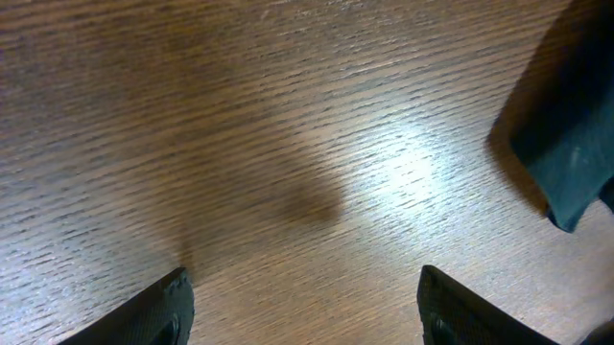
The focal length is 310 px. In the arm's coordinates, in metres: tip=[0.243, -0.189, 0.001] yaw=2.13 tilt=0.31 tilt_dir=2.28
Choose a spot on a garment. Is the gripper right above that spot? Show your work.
Garment: at (563, 143)
Where the gripper would land: (292, 254)
Gap right in the picture ~ 0.102 m
Gap up in the picture ~ 0.034 m
Picture right, in the arm's axes = (cos(yaw), sin(yaw)) = (cos(2.13), sin(2.13)) = (-0.531, 0.848)
Picture up, in the arm's axes = (-sin(yaw), cos(yaw)) = (-0.848, -0.531)
Move = gap right * picture right + gap up * picture up = 0.102 * (-0.531, 0.848) + 0.034 * (-0.848, -0.531) = (-0.083, 0.068) m
New position = tip + move = (0.243, -0.189) + (-0.083, 0.068) = (0.160, -0.121) m
Length of the move = sqrt((-0.083)**2 + 0.068**2) = 0.107 m
Lined up (within 0.02 m)? 0.107 >= 0.02, so no
